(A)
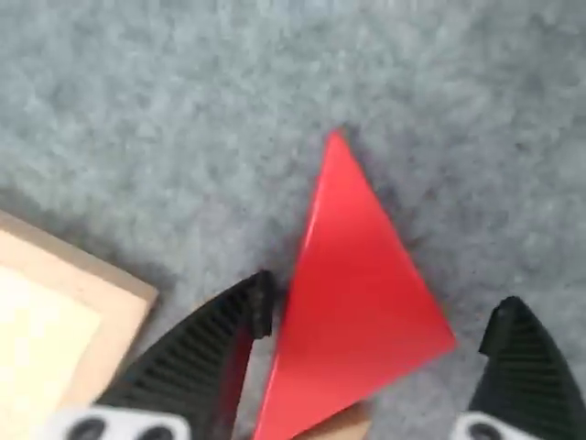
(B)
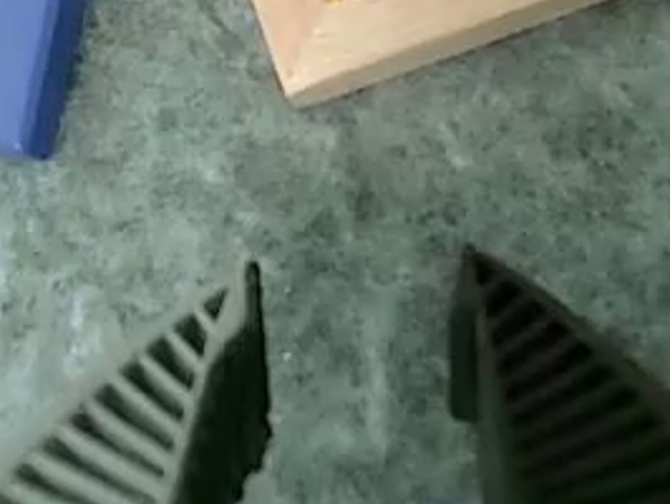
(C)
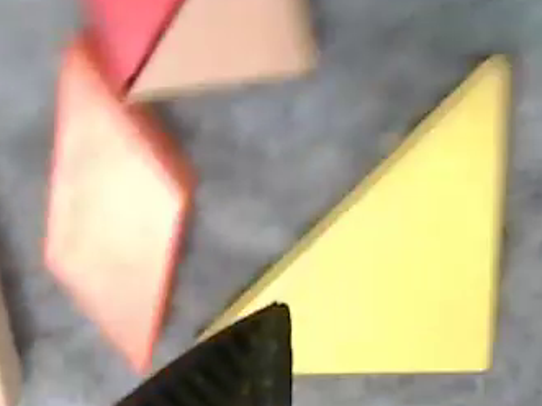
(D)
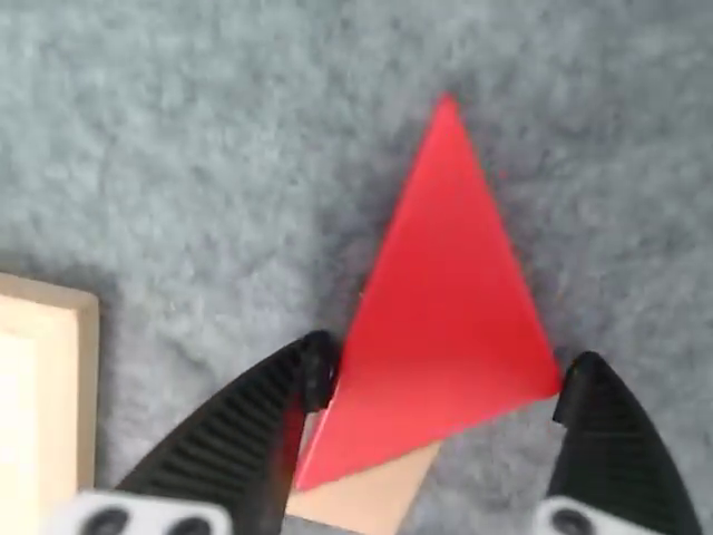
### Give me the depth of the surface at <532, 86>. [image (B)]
5.6 inches

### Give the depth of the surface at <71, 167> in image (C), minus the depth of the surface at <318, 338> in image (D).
1.5 inches

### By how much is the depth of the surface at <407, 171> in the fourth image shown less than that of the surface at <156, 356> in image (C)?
3.0 inches

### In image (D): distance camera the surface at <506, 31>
3.7 inches

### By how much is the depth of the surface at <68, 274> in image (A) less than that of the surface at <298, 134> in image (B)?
1.8 inches

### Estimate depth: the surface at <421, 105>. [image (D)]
3.8 inches

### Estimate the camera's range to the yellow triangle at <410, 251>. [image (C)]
6.0 inches

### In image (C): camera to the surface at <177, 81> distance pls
5.3 inches

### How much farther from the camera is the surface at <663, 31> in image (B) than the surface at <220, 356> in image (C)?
1.3 inches

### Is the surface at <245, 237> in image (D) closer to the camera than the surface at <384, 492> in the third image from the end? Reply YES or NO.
YES

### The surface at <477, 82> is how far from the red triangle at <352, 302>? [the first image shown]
2.6 inches

